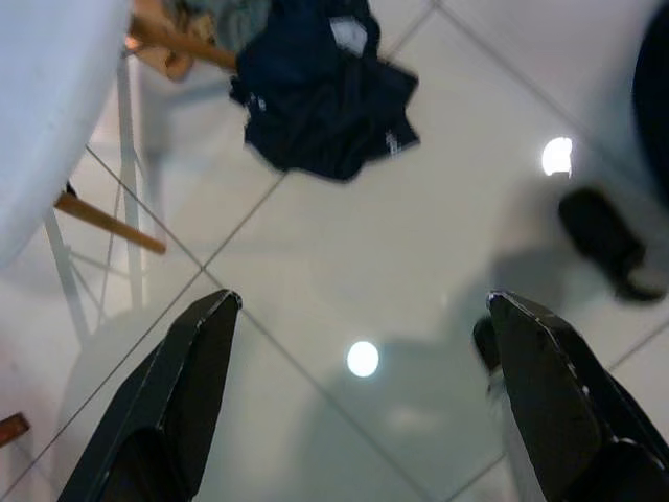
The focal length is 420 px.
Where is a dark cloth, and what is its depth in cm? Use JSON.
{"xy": [326, 107], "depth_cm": 59.4}
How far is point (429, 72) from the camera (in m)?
0.618
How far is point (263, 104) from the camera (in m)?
0.630
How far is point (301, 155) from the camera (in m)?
0.658
